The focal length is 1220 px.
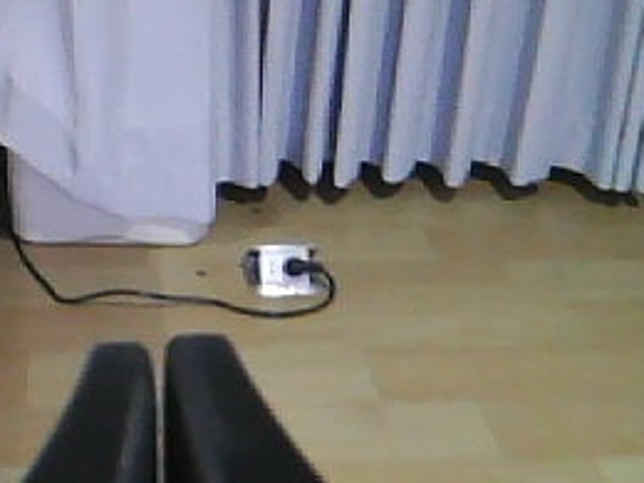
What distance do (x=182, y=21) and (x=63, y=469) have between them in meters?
1.830

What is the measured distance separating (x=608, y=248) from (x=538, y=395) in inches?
18.79

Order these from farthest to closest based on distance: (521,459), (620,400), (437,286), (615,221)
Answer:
1. (615,221)
2. (437,286)
3. (620,400)
4. (521,459)

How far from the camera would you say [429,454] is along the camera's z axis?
1.648 meters

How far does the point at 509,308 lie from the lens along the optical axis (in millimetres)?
1979

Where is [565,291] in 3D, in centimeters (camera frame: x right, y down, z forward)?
(38.0, 7.4, 204.2)

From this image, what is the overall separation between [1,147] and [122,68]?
10.00 inches

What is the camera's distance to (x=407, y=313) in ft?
6.354

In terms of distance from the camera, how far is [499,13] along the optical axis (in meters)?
2.153

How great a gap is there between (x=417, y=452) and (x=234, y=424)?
157.5cm

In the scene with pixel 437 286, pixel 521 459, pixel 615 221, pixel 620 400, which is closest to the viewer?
pixel 521 459

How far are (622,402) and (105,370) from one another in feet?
5.718

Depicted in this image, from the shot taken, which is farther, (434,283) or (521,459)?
(434,283)

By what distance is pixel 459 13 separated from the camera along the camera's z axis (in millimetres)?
2142

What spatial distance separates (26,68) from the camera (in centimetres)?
183.2

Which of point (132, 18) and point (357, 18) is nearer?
point (132, 18)

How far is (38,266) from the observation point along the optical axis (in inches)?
76.63

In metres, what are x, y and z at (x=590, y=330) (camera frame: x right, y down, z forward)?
(0.397, 0.129, 1.949)

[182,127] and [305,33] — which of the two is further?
[305,33]

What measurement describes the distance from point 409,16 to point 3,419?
977mm

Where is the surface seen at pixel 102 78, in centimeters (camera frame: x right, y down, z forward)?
(-33.6, -25.1, 186.1)

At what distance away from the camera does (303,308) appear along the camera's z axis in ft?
6.310

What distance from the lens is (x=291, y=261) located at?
1986 mm
